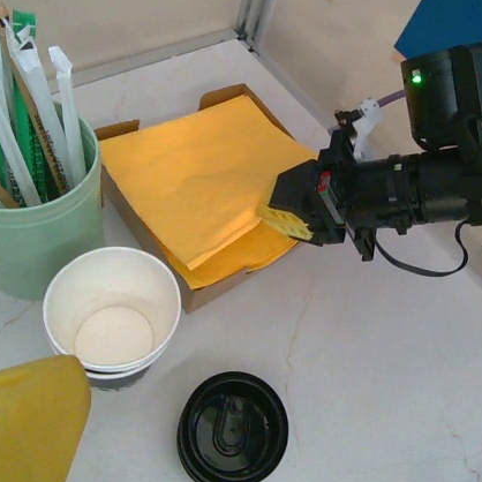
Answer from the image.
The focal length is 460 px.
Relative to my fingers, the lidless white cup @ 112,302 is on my left.
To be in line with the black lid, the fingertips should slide 66mm left.
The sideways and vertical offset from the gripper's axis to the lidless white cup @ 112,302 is 167mm left and 164mm down.
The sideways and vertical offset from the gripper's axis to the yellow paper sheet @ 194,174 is 127mm left and 109mm down.
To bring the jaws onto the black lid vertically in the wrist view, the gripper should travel 261mm down.
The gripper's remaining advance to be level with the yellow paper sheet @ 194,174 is 393mm.
